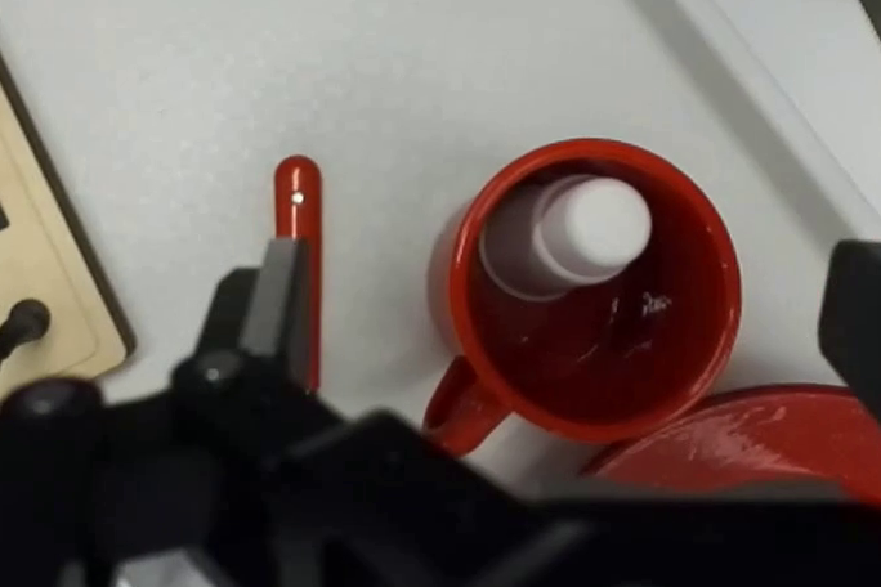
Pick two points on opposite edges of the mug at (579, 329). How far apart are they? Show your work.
True size ≈ 9.4 cm
Edges: (562, 141), (589, 440)
Size in pixels = sqrt((589 - 562)^2 + (440 - 141)^2) = 300 px
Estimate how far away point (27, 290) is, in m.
0.338
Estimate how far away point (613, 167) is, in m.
0.307
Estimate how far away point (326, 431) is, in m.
0.097
